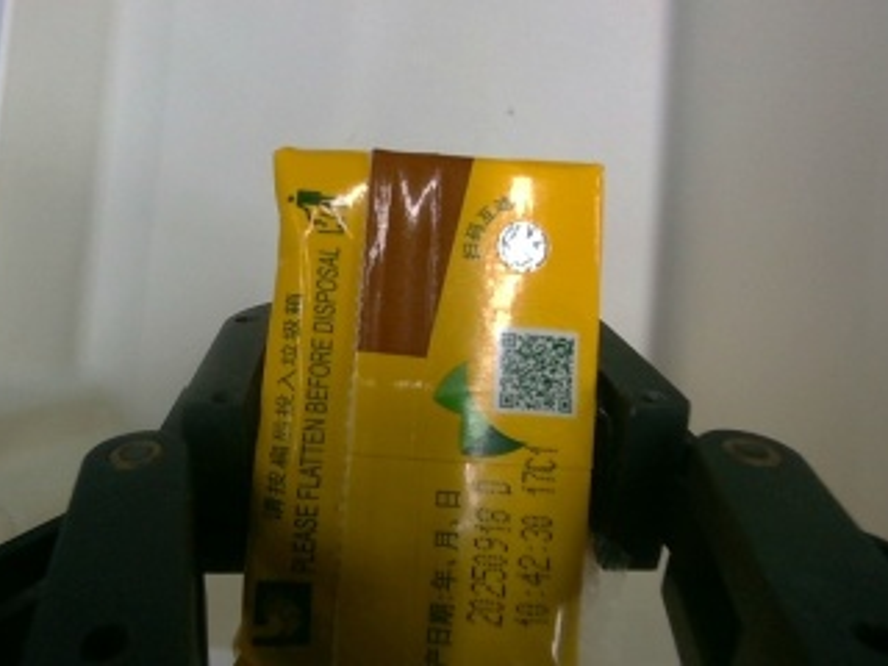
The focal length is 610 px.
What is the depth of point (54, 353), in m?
0.173
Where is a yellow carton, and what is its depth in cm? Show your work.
Position in the image: (417, 548)
Opposite edges: (266, 403), (593, 425)
Size in the image = √((593 - 266)² + (425 - 403)²) = 328 px
Physical size ≈ 3.9 cm
Distance from the camera = focal length · physical size / size in the image = 610 · 3.9 / 328 = 7.3 cm
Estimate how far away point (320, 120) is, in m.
0.186
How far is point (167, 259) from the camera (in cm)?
18.1
